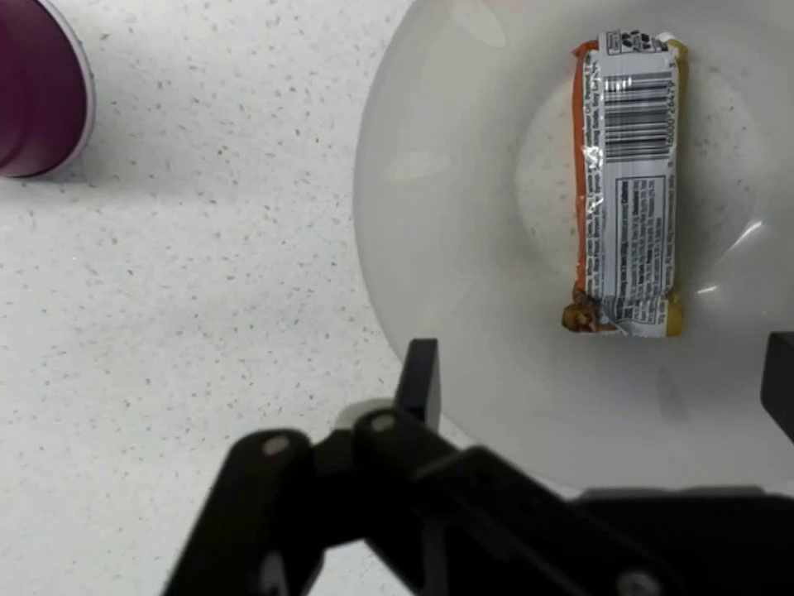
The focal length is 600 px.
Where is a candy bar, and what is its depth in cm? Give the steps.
Pixel: (633, 183)
Edges: (574, 181), (675, 185)
Size in pixels = √((675 − 574)² + (185 − 181)²) = 101 px
True size ≈ 3.8 cm
Depth = focal length × true size ÷ size in pixels = 600 × 3.8 ÷ 101 = 22.6 cm
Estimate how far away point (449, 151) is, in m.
0.204
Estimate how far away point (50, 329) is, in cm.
31.4
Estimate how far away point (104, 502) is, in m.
0.351
